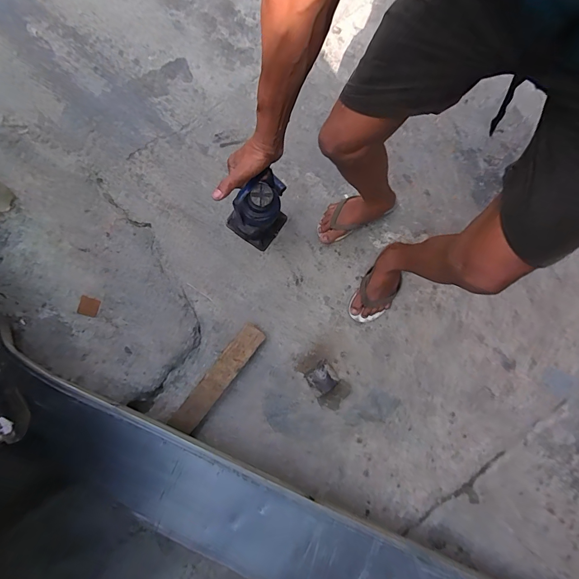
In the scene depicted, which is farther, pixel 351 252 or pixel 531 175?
pixel 351 252

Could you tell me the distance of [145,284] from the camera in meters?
0.966

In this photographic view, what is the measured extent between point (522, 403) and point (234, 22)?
4.700ft

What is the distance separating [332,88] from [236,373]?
907 mm

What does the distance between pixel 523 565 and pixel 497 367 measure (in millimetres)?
470

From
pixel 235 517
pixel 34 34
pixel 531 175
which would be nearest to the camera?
pixel 531 175

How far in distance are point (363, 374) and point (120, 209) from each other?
842mm

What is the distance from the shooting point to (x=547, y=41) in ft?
1.294

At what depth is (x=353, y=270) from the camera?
1034 millimetres

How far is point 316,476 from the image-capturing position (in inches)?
37.98

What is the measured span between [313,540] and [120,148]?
1.171 meters

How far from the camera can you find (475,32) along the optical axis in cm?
43.7

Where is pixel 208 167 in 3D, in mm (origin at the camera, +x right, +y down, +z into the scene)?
(-252, -377, 1046)

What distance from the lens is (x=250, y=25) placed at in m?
1.109

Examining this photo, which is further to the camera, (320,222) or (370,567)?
(320,222)

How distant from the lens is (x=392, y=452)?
3.288 ft

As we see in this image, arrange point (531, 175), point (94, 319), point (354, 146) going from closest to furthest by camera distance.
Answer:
point (531, 175) → point (354, 146) → point (94, 319)

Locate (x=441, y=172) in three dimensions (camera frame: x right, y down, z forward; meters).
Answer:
(0.455, -0.358, 1.099)

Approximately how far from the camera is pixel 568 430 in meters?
1.017

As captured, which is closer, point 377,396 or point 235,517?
point 235,517

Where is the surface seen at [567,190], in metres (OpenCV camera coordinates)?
(0.350, -0.128, 0.478)

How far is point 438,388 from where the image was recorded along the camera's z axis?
1024 millimetres

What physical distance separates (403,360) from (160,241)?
0.765m
